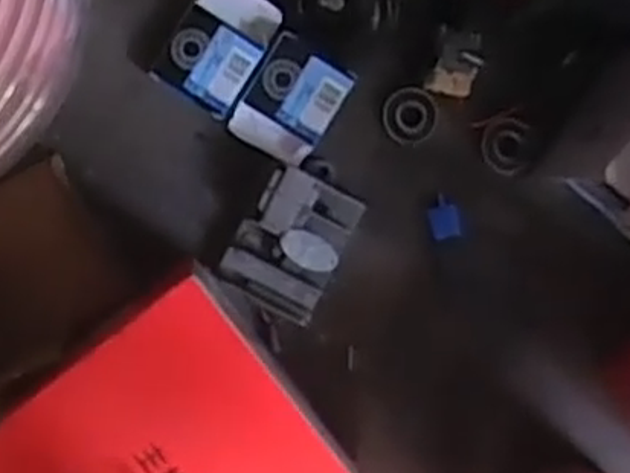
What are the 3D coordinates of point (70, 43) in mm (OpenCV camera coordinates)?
(-120, -95, 493)

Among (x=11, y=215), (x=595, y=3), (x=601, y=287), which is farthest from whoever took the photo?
(x=601, y=287)

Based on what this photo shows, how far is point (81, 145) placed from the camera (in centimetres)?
55.6

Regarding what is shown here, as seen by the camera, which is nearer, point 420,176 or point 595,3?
point 595,3

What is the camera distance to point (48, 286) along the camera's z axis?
1.807ft

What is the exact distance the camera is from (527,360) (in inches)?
23.63

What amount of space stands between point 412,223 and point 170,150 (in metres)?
0.14

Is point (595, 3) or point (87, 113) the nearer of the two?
point (595, 3)

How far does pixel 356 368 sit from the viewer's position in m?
0.59

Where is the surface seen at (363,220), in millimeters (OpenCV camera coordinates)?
(28, -9, 580)

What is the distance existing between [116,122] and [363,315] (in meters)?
0.18

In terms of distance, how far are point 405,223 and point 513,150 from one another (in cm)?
7.6

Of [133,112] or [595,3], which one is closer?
[595,3]

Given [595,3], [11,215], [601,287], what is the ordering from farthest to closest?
[601,287]
[11,215]
[595,3]

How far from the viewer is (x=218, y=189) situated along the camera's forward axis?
57.4cm

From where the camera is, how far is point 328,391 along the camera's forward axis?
592 mm

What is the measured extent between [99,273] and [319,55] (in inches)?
6.79

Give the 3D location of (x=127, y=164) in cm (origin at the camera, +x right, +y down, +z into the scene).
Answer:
(-10.5, -4.1, 56.4)

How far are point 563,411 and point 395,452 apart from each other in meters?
0.10

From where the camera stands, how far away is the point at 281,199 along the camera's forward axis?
1.786 feet

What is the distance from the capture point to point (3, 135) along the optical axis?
0.48m

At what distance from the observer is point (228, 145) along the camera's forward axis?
0.57 meters
